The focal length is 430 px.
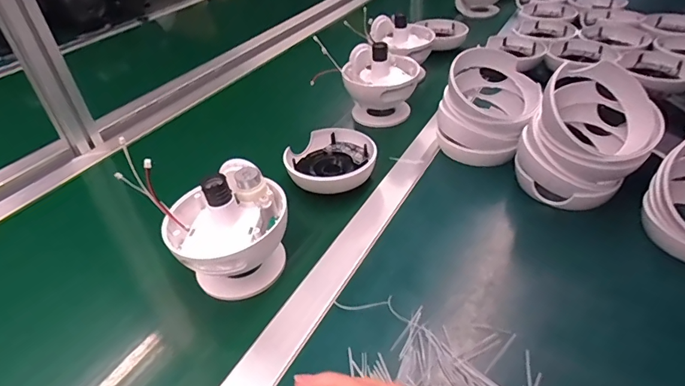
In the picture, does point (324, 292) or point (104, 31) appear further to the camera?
point (104, 31)

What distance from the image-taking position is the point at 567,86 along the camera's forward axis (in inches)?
20.33

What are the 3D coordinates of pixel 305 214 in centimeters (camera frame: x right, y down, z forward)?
(-5.0, 2.9, 58.0)

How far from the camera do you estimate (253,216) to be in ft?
1.368

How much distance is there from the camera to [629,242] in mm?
458

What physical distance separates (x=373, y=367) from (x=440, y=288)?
10.2 centimetres

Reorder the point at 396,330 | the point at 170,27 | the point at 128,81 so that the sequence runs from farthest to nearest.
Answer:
1. the point at 170,27
2. the point at 128,81
3. the point at 396,330

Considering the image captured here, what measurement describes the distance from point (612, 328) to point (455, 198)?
0.211m

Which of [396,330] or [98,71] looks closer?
[396,330]

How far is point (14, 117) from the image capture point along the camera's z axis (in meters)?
1.047

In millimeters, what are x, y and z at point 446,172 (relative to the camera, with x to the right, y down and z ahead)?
(139, -27, 573)

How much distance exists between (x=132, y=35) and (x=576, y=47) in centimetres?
116.9

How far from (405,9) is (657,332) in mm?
1623

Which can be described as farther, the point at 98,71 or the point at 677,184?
the point at 98,71

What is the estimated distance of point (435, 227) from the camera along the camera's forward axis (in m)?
0.478

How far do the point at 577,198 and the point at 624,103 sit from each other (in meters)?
0.124

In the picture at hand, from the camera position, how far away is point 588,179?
1.530 ft

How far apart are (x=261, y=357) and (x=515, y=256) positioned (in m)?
0.280

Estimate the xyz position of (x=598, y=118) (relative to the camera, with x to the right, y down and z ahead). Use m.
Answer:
(0.311, -0.090, 0.522)

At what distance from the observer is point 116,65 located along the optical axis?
1234 mm

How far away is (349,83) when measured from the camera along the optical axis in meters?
0.648

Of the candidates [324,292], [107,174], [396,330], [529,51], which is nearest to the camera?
[396,330]

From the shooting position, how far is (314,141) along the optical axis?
1.929ft
